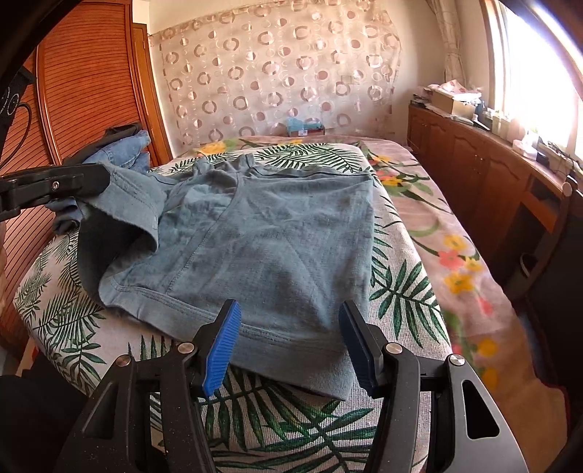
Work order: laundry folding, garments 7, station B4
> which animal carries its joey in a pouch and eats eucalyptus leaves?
The koala
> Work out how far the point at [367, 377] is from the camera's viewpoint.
roughly 0.07 meters
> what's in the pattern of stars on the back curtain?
The curtain's pattern is rings or circles, not stars.
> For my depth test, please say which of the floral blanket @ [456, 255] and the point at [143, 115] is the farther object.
the point at [143, 115]
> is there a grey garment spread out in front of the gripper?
Yes, a grey garment is laid out there.
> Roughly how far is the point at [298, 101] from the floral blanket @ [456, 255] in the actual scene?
roughly 1.86 meters
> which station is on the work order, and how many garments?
Station B4, 7 garments
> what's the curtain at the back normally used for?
Covering a window or doorway
